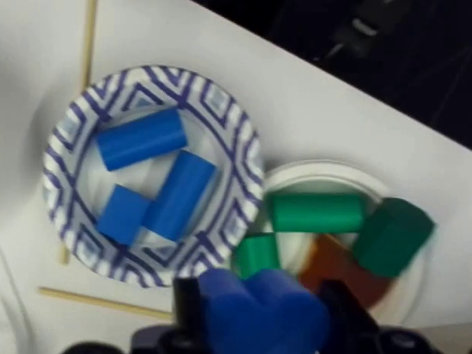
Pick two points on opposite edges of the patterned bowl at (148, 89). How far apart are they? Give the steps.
True span ~ 15.3 cm
Edges: (48, 212), (257, 139)
Span in the image = sqrt((257 - 48)**2 + (212 - 139)**2) = 221 px
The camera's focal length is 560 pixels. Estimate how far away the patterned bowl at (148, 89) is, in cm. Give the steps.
Depth = focal length * true span / span in the image = 560 * 15.3 / 221 = 38.8 cm
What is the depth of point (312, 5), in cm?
112.4
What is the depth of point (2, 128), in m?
0.426
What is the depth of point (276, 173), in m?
0.405
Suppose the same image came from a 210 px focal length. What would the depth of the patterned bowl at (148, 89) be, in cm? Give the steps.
Depth = focal length * true span / span in the image = 210 * 15.3 / 221 = 14.5 cm
